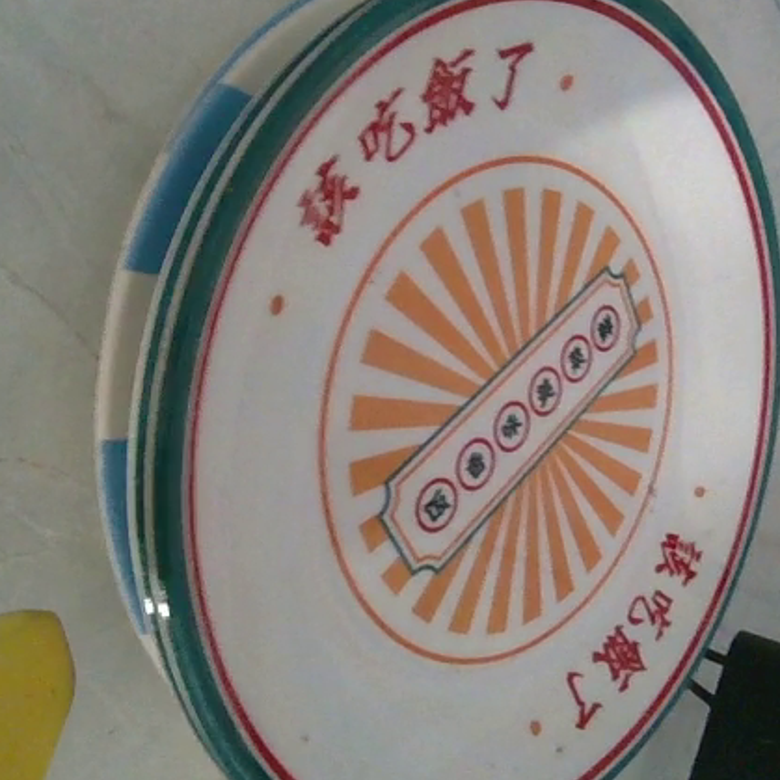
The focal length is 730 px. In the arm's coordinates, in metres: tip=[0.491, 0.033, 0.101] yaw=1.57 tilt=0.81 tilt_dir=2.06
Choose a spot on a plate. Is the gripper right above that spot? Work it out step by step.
Plate: at (455, 430)
Going straight down, the gripper lands at: (251, 555)
Offset right in the image ≈ 0.054 m
Offset up in the image ≈ 0.014 m
Image right, in the arm's axes = (cos(yaw), sin(yaw)) = (cos(1.57), sin(1.57)) = (0.001, 1.000)
Image up, in the arm's axes = (-sin(yaw), cos(yaw)) = (-1.000, 0.001)
Move = offset right × image right + offset up × image up = 0.054 × (0.001, 1.000) + 0.014 × (-1.000, 0.001) = (-0.014, 0.054) m
Target = tip + move = (0.491, 0.033) + (-0.014, 0.054) = (0.477, 0.087) m
Length of the move = √((-0.014)² + 0.054²) = 0.056 m
Lined up (within 0.02 m)? 0.056 ≥ 0.02, so no
